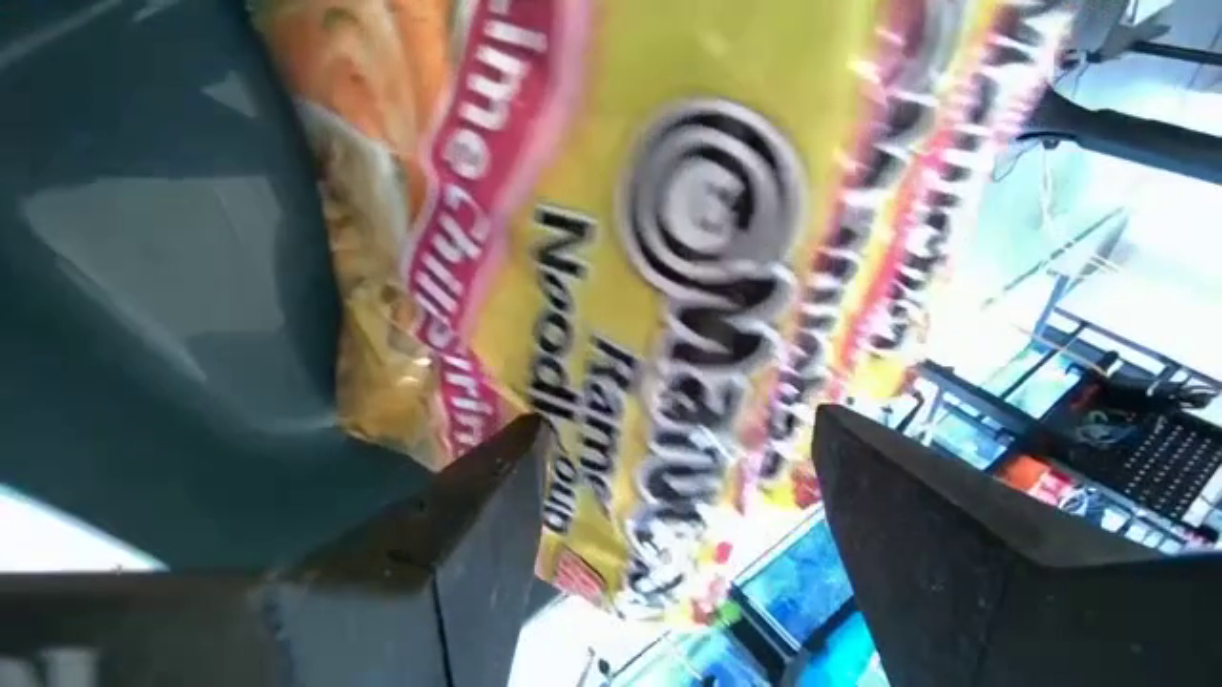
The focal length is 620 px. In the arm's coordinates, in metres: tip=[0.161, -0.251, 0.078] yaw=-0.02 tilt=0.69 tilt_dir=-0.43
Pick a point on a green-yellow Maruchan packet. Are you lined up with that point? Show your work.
Green-yellow Maruchan packet: pixel (531, 184)
Going straight down, the gripper lands at: (670, 447)
Gap right in the image ~ -0.008 m
Gap up in the image ~ 0.041 m
Image right, in the arm's axes = (cos(yaw), sin(yaw)) = (cos(-0.02), sin(-0.02)) = (1.000, -0.020)
Image up, in the arm's axes = (-sin(yaw), cos(yaw)) = (0.020, 1.000)
Move = gap right * image right + gap up * image up = -0.008 * (1.000, -0.020) + 0.041 * (0.020, 1.000) = (-0.007, 0.041) m
Target = tip + move = (0.161, -0.251) + (-0.007, 0.041) = (0.154, -0.210) m
Distance to move = sqrt((-0.007)**2 + 0.041**2) = 0.042 m
Lined up (within 0.02 m)? 0.042 >= 0.02, so no
